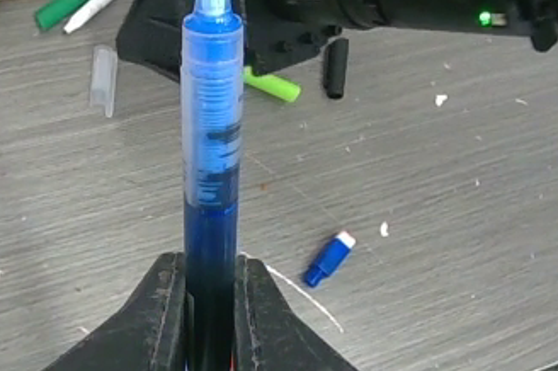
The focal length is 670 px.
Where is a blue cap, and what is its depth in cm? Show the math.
Pixel: (327, 259)
Edges: (305, 283), (351, 237)
Apparent size = sqrt((351 - 305)^2 + (283 - 237)^2) = 65 px
Physical size ≈ 4.0 cm
Distance from the camera = focal length * physical size / apparent size = 670 * 4.0 / 65 = 41.2 cm
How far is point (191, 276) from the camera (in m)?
0.121
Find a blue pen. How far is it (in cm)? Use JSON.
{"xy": [213, 140], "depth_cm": 10.5}
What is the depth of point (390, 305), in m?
0.417
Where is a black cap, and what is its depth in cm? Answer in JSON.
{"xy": [335, 67], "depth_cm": 44.2}
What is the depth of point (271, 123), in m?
0.432
